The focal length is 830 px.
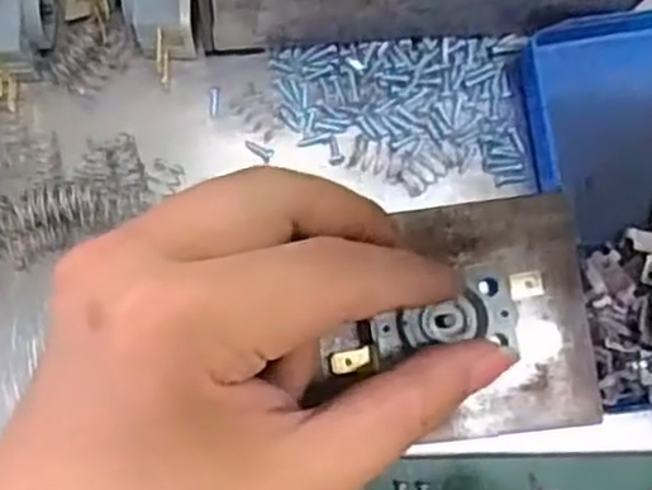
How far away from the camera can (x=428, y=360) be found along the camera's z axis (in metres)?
0.207

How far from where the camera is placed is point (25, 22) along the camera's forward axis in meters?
0.243

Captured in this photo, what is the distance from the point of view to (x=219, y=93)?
26.6 centimetres

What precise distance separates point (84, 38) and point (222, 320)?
13.5 cm

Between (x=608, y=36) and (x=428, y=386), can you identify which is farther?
(x=608, y=36)

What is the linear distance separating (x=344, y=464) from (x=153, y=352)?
2.25 inches

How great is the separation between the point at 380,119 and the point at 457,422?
3.76 inches

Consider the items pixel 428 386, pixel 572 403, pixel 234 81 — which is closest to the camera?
pixel 428 386

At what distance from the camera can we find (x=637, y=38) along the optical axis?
0.841ft

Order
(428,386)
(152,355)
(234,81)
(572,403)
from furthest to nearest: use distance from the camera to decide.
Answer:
1. (234,81)
2. (572,403)
3. (428,386)
4. (152,355)

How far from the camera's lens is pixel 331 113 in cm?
26.7

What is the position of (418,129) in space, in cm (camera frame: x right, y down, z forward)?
(2.7, -3.5, 27.0)

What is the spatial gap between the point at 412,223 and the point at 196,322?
0.092m

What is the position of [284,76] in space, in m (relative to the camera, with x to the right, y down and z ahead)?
(-0.014, -0.053, 0.268)

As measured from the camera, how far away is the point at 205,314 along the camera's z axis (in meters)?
0.166

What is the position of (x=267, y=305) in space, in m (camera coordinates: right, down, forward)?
(-0.012, 0.013, 0.172)

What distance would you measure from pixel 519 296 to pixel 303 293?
83 mm

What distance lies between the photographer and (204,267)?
0.558 ft

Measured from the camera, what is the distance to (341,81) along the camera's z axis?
0.268 meters

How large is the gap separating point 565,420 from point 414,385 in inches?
2.21

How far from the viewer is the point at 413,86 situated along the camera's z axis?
27.1 centimetres

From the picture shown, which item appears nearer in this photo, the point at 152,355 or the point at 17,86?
the point at 152,355

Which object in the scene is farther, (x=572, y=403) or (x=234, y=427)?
(x=572, y=403)
